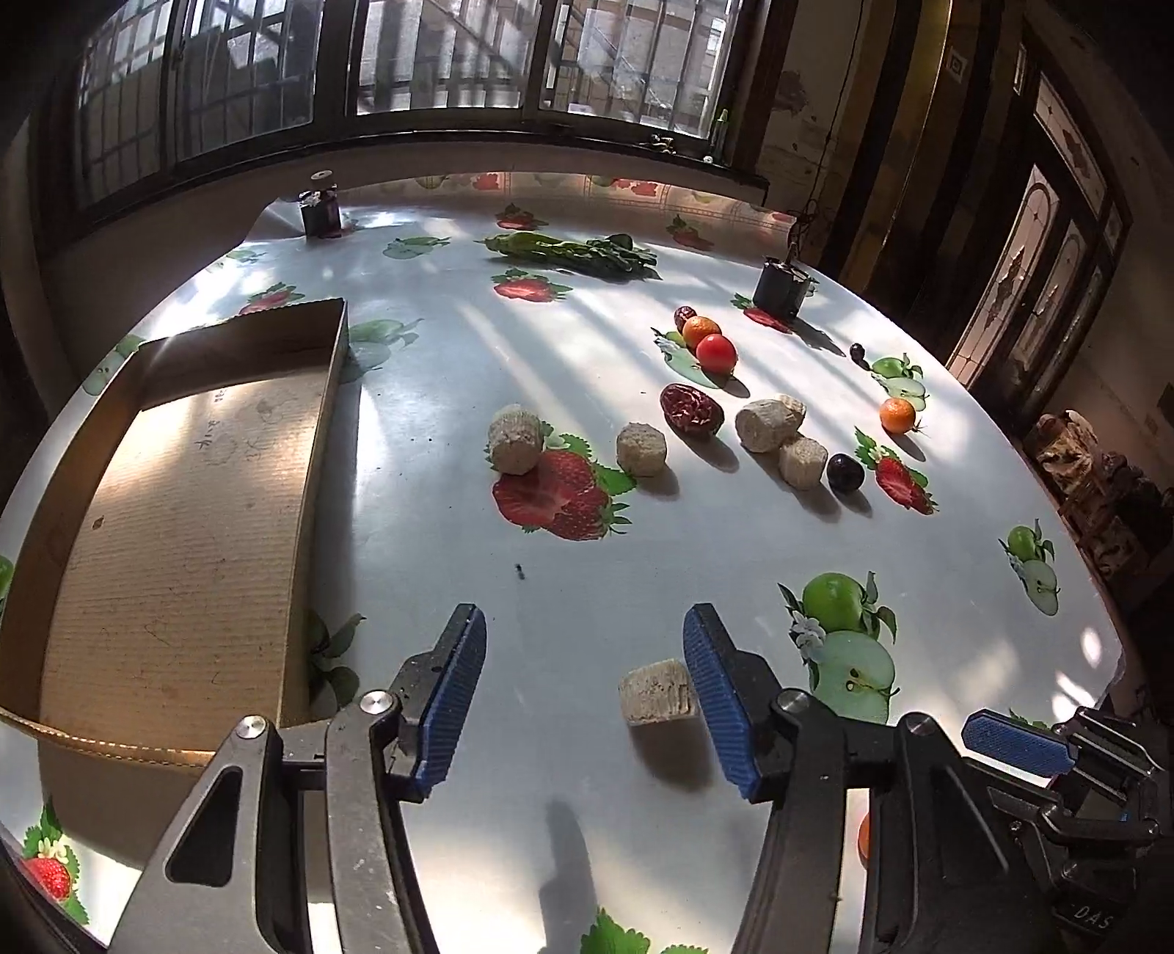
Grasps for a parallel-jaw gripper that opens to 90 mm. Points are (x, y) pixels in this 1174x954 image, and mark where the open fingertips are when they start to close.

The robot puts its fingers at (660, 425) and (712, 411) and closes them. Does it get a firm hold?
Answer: Yes

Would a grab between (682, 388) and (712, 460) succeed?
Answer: Yes

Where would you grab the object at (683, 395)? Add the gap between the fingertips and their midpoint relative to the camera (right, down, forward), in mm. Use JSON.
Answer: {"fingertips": [[636, 385], [731, 462]], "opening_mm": 82, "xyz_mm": [59, -46, 272]}

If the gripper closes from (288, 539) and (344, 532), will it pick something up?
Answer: Yes

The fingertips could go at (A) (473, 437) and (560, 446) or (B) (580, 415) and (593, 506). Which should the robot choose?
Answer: A

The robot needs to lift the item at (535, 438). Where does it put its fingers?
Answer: [[468, 447], [561, 452]]

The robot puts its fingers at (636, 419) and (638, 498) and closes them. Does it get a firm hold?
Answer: Yes

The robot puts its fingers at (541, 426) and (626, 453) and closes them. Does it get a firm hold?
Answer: No

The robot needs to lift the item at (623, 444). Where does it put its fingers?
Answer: [[597, 442], [682, 470]]

